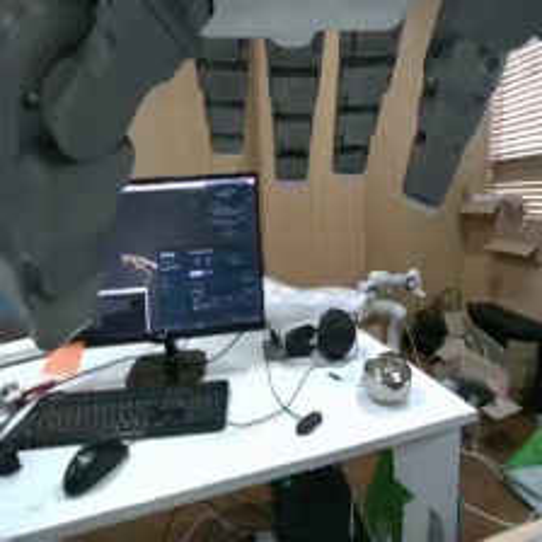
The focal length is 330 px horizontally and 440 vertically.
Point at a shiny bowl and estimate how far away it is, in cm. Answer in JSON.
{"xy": [388, 378], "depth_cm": 75.2}
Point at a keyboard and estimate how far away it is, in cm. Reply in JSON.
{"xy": [119, 412], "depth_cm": 72.5}
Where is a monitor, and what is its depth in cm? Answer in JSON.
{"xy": [182, 255], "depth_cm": 89.3}
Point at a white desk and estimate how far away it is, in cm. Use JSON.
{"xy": [279, 451], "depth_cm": 61.9}
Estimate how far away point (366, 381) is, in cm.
75.9
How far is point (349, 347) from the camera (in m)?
0.947
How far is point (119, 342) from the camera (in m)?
0.870
